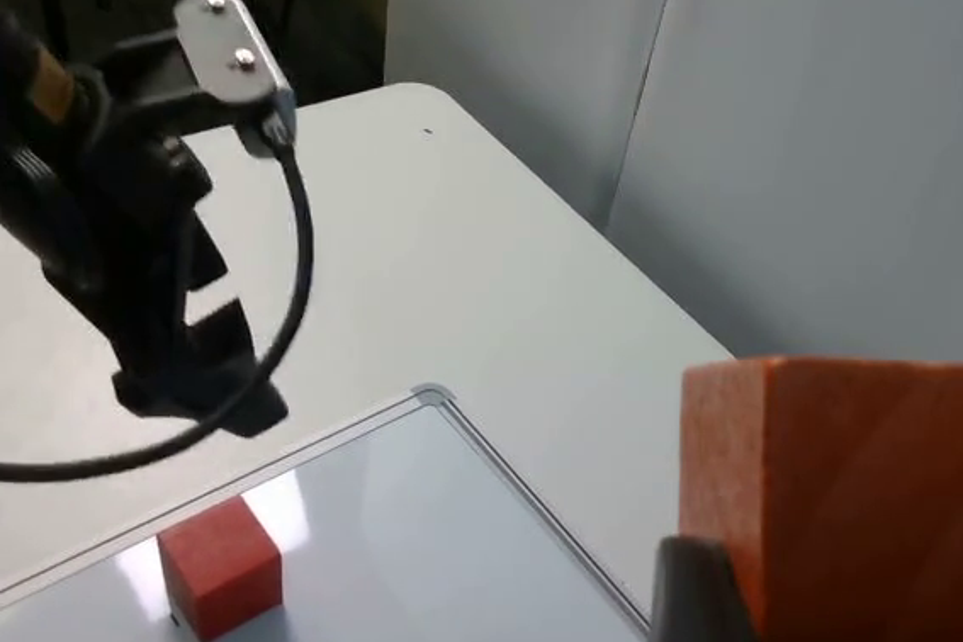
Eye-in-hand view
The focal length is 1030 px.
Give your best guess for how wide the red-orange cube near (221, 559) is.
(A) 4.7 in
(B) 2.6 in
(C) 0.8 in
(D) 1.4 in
B
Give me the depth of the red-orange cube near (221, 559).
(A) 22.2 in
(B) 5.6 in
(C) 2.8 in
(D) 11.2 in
A
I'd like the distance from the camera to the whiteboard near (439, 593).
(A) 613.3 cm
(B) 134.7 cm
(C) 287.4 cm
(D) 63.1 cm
D
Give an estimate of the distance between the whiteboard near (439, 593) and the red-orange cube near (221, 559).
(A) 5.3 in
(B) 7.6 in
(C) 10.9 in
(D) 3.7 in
A
